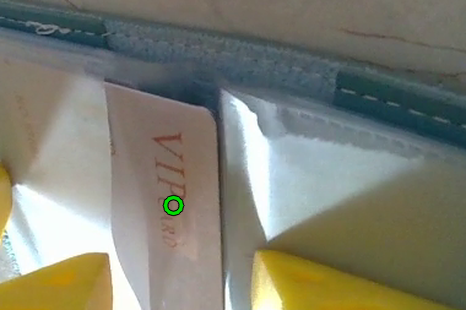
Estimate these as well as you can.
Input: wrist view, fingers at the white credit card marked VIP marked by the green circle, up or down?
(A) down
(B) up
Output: B
